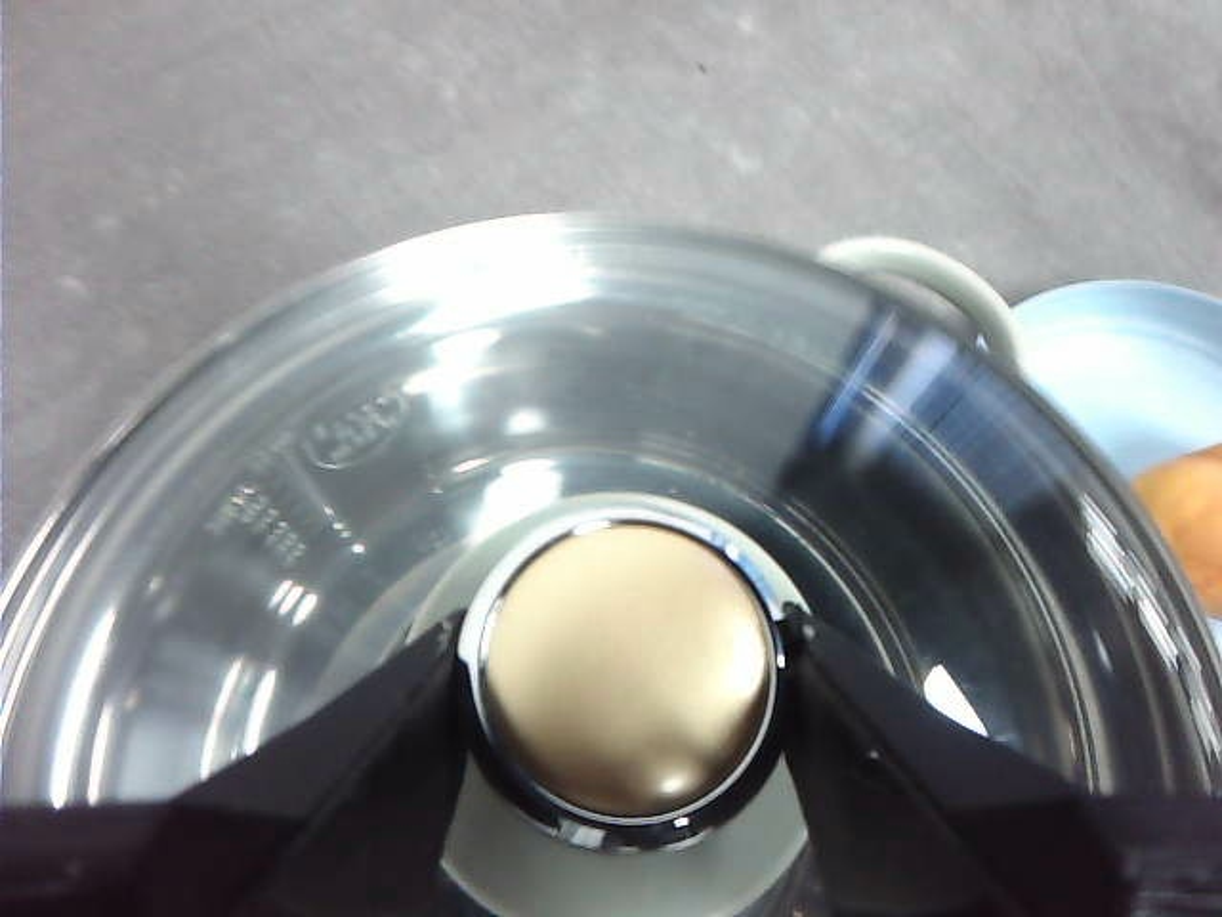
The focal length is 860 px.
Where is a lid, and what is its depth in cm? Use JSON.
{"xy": [489, 383], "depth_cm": 22.7}
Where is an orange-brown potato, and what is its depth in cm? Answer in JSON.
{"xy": [1180, 491], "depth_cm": 29.9}
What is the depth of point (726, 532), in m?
0.118
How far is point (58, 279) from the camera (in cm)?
35.8
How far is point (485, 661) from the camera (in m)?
0.112
